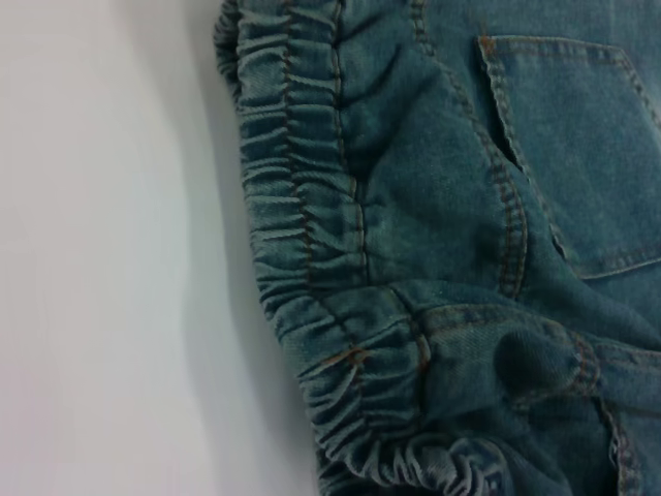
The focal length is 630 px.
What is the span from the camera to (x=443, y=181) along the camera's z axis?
21.4cm

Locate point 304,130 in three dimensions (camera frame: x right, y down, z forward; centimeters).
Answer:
(-0.6, -3.9, 20.4)

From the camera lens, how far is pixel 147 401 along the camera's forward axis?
179 mm

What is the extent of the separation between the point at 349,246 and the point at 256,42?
0.072 meters

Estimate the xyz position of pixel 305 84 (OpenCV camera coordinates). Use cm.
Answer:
(-0.6, -5.5, 20.6)

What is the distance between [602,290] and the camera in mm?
255

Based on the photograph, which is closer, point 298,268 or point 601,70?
point 298,268

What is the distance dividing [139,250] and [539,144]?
16.9 centimetres

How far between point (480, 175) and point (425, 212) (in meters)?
0.027

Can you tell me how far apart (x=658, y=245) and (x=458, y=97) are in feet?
0.414

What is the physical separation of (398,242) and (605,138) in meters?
0.141

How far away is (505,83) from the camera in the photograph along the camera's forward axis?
0.260 metres

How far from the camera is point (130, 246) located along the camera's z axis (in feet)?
0.610

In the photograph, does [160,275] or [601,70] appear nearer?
[160,275]

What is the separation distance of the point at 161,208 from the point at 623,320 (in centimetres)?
18.1

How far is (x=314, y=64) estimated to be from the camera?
0.690 feet

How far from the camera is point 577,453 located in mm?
217

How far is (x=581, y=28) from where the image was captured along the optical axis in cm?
30.4

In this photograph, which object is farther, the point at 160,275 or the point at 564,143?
the point at 564,143

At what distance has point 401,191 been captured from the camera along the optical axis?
0.210 meters

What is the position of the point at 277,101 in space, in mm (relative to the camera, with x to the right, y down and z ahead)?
(-15, -48, 202)
